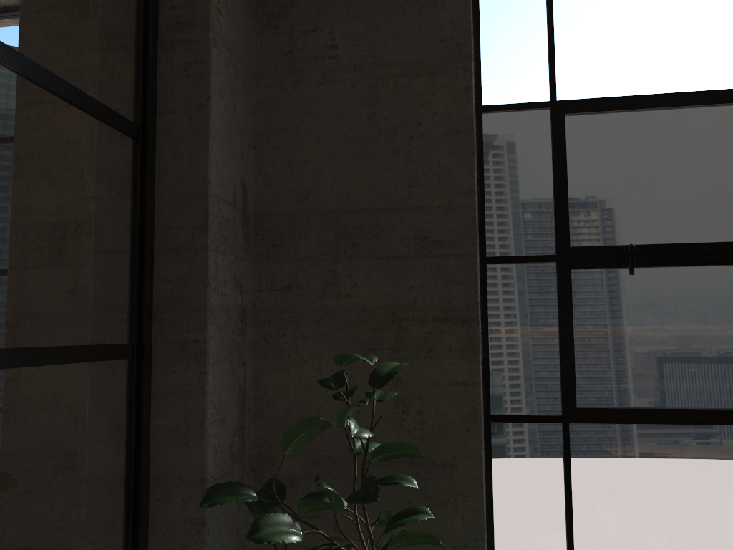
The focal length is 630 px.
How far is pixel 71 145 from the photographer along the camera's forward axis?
6.08 feet

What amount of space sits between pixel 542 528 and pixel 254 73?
7.17 feet

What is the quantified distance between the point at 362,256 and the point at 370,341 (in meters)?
0.35

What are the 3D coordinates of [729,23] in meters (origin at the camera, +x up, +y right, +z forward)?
(0.98, 1.42, 2.48)

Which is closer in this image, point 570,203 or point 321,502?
point 321,502

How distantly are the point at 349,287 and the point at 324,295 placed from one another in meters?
0.11

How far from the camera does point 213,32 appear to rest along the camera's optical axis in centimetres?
230

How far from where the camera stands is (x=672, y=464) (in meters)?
2.38

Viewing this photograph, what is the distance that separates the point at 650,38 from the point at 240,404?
2.17 meters

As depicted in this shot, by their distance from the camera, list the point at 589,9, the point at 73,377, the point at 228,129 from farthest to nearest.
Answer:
the point at 589,9, the point at 228,129, the point at 73,377

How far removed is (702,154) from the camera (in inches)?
96.7

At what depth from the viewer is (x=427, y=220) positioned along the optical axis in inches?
99.9

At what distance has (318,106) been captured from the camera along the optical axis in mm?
2655

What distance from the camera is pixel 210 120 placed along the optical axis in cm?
226

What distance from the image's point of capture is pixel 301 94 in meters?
2.67

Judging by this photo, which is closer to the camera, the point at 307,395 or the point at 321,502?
the point at 321,502

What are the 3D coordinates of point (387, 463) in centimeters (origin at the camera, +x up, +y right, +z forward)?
(-74, 8, 248)

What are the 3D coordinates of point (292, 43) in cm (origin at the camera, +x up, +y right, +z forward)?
(98, -32, 270)

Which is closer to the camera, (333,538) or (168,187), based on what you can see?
(168,187)

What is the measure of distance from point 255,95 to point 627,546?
2.32 m

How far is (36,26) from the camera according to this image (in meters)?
1.71

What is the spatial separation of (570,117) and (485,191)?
1.47ft

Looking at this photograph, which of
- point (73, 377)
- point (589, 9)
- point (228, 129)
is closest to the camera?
point (73, 377)
